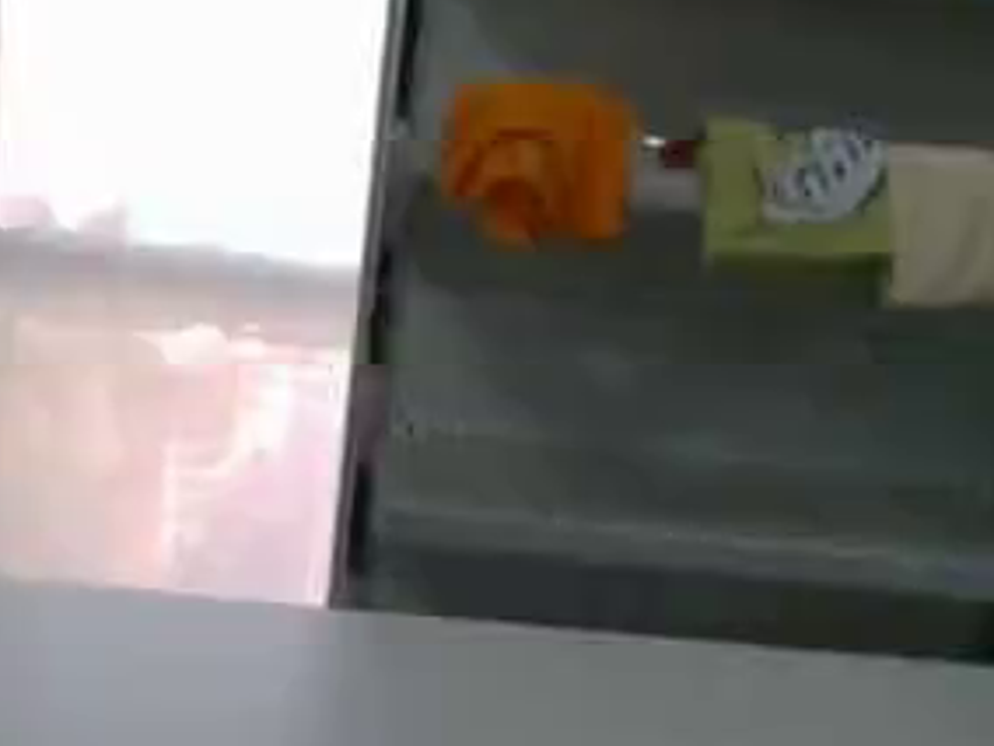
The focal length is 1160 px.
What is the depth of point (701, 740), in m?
0.520
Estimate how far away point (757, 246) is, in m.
1.136
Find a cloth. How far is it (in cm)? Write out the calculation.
Location: (537, 134)
Edges: (442, 162), (628, 162)
Size in the image = 628 - 442 = 186 px
Physical size ~ 18.1 cm
Depth = focal length * physical size / size in the image = 1160 * 18.1 / 186 = 112.9 cm
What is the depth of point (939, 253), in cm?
116.1
